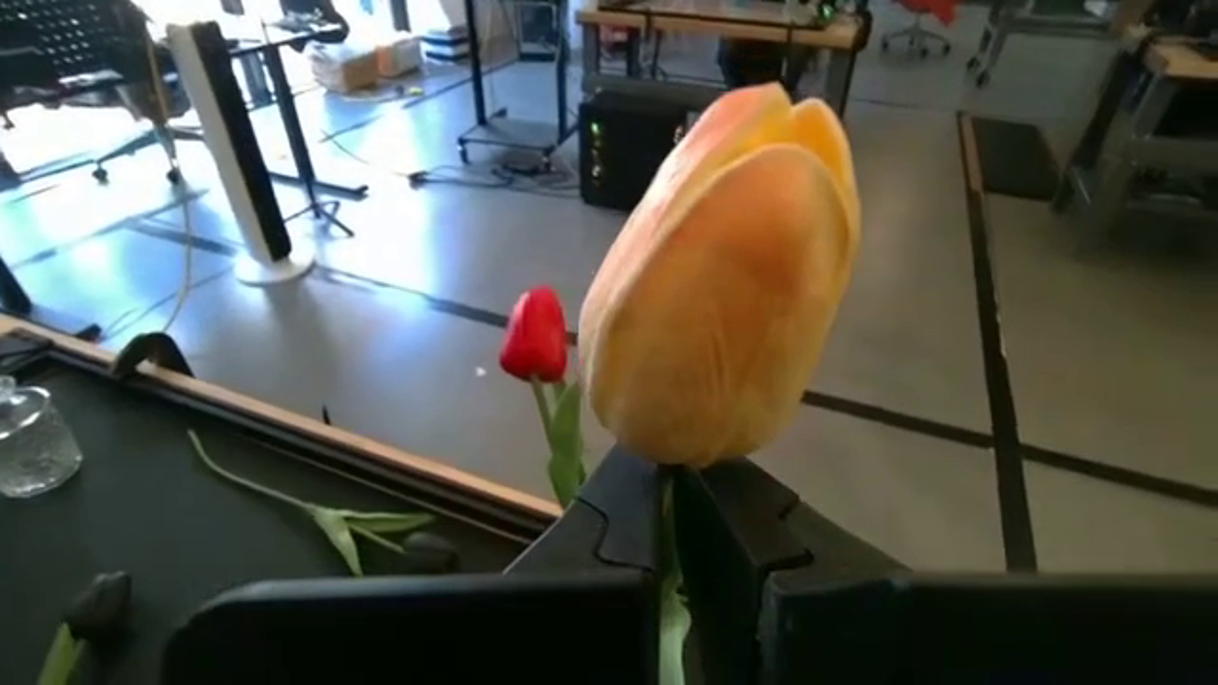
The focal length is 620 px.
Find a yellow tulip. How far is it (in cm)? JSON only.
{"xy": [720, 278], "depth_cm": 7.8}
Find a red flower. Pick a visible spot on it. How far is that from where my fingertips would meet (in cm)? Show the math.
Where the fingertips would meet: pixel (680, 446), depth ≈ 10.9 cm
Red flower: pixel (530, 354), depth ≈ 28.5 cm
Forward = object depth - fingertip depth = 28.5 - 10.9 = 17.6 cm
Right of the fingertips ≈ -5.2 cm
Down from the fingertips ≈ -1.2 cm
Total distance = √(forward² + right² + down²) = √(17.6² + (-5.2)² + (-1.2)²) = 18.4 cm
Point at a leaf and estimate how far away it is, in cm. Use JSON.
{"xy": [328, 516], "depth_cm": 52.3}
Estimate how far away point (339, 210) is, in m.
3.000
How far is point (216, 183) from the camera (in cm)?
316.2
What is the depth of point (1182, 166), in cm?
243.9
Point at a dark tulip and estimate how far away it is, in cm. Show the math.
Position in the image: (96, 617)
Edge pixels: (86, 590), (122, 626)
Size in pixels = √((122 - 86)² + (626 - 590)²) = 51 px
Physical size ≈ 3.7 cm
Distance = focal length × physical size / size in pixels = 620 × 3.7 / 51 = 45.0 cm
